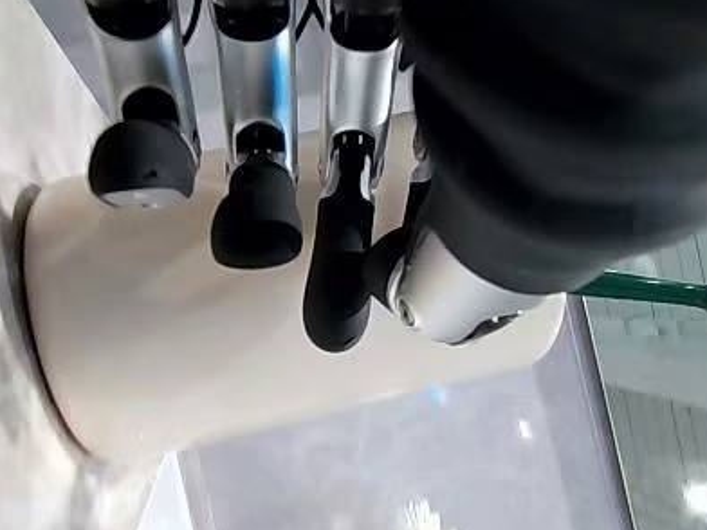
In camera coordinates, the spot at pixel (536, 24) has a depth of 5.0 cm.
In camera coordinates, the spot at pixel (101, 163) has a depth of 11.8 cm.
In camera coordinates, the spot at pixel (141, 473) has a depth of 20.5 cm.
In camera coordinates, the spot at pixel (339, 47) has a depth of 12.1 cm.
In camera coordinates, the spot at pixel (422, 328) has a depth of 11.4 cm.
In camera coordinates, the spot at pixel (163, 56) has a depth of 12.2 cm.
